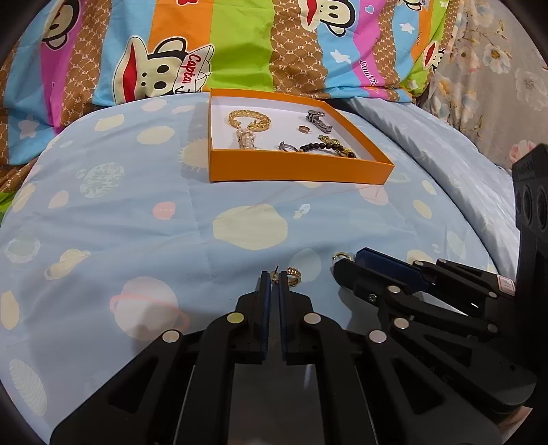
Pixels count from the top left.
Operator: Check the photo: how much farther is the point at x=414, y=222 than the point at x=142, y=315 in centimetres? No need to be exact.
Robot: ~11 cm
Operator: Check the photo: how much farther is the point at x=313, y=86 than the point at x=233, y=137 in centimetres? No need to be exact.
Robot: ~18 cm
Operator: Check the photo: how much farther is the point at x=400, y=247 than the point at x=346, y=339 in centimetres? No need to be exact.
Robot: ~11 cm
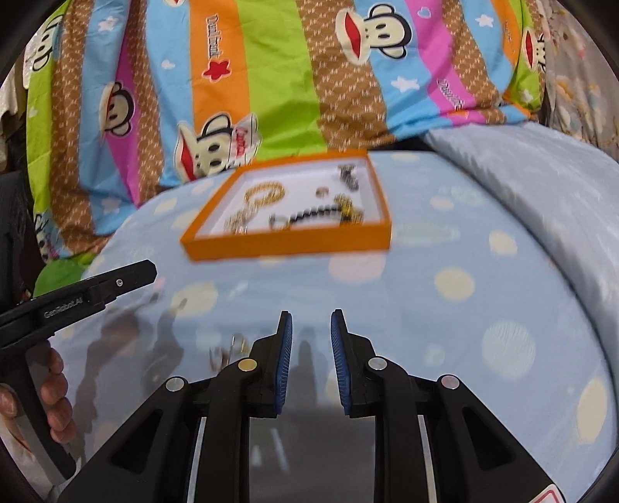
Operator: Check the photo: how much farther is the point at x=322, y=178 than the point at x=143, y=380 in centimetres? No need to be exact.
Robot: ~20 cm
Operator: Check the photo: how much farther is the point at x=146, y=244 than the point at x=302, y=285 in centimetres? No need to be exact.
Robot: ~10 cm
